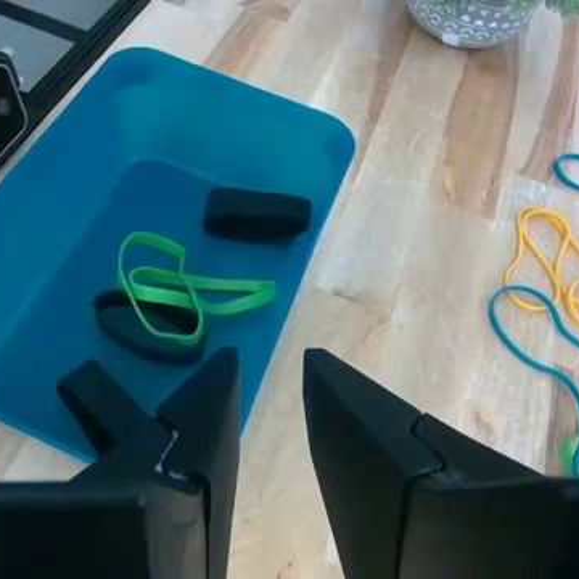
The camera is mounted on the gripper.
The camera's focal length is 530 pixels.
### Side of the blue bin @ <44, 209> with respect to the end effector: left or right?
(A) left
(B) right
(A)

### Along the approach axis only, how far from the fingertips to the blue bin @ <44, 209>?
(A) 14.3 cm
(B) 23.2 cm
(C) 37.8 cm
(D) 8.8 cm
(A)

